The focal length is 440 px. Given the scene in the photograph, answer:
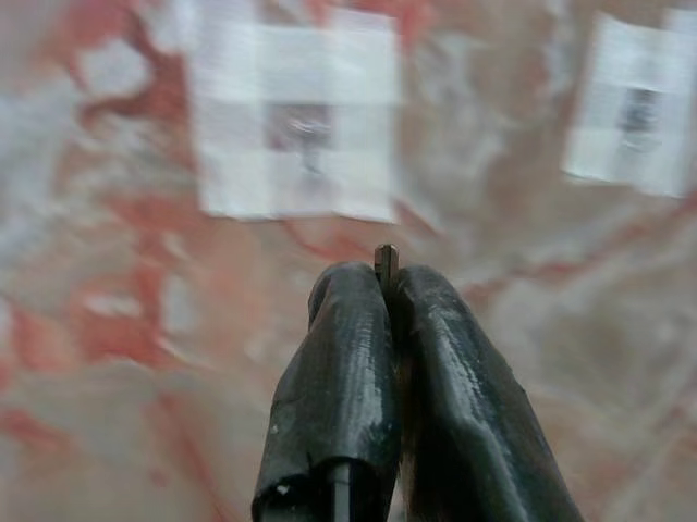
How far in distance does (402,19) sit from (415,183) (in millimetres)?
85

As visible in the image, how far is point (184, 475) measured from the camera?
0.916 feet

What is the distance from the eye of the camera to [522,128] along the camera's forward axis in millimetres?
255

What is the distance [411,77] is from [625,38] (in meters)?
0.14

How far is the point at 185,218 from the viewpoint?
0.22 m

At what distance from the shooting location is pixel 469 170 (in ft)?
0.84

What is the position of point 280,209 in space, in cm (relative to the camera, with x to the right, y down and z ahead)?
(-3.4, -2.5, 23.5)

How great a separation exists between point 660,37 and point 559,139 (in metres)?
0.08

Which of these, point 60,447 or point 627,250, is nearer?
point 60,447

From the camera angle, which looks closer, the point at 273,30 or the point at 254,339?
the point at 273,30

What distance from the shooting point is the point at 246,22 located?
7.95 inches

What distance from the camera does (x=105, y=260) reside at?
0.22 meters

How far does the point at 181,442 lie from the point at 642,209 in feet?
1.13

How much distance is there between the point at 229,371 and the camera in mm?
262

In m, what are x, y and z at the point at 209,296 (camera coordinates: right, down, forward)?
(-0.075, 0.023, 0.242)

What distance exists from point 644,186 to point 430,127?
165mm

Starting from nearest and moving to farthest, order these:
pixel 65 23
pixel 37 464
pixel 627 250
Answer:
pixel 65 23 → pixel 37 464 → pixel 627 250

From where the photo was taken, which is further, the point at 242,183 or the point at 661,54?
the point at 661,54

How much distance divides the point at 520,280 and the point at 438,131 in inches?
4.77

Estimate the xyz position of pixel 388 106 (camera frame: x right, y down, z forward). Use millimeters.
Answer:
(23, -80, 232)

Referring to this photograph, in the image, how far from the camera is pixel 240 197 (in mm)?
227

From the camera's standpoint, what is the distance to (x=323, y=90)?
0.724 feet

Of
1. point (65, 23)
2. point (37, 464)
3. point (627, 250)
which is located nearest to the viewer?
point (65, 23)
